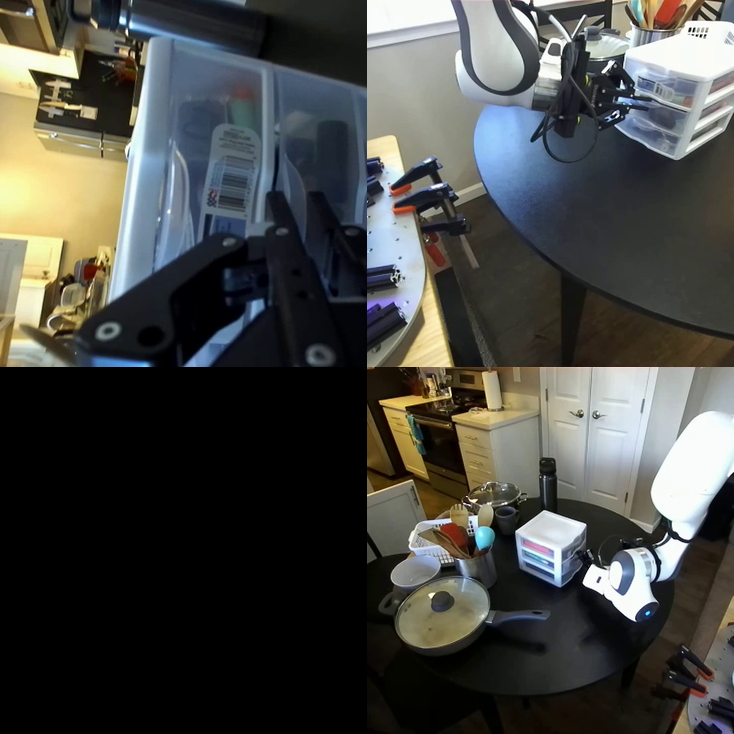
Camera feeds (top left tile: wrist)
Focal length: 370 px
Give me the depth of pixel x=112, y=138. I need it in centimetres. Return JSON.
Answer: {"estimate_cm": 349}
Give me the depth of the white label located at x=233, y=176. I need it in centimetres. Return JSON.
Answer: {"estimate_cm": 17}
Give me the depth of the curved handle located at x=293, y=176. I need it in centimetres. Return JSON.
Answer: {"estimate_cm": 17}
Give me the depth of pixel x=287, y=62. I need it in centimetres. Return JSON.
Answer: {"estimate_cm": 46}
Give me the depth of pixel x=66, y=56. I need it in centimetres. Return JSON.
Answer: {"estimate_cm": 307}
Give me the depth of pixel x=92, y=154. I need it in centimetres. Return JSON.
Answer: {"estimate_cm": 387}
